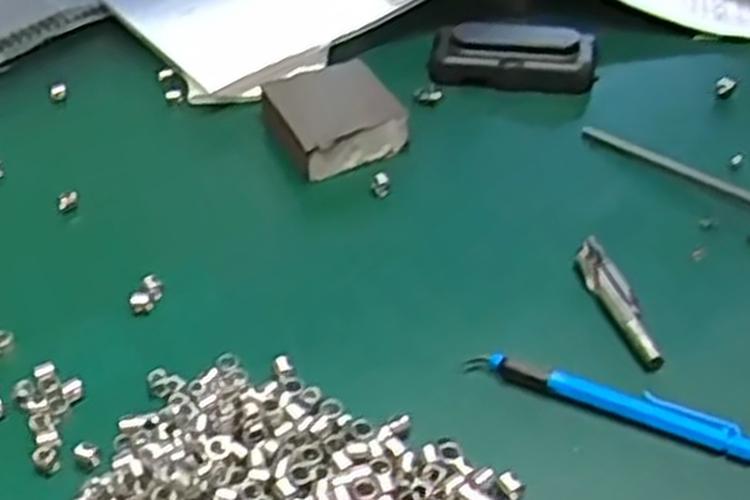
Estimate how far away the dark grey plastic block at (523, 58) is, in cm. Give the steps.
Edges: (430, 52), (596, 62)
True span parallel to the image plane ≈ 10.9 cm
Span in the image = √((596 − 430)² + (62 − 52)²) = 166 px
Focal length ≈ 970 px
Depth = focal length × true span / span in the image = 970 × 10.9 / 166 = 63.7 cm
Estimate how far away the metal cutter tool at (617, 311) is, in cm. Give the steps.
Edges: (580, 247), (663, 363)
True span parallel to the image plane ≈ 7.0 cm
Span in the image = √((663 − 580)² + (363 − 247)²) = 143 px
Depth = focal length × true span / span in the image = 970 × 7.0 / 143 = 47.5 cm
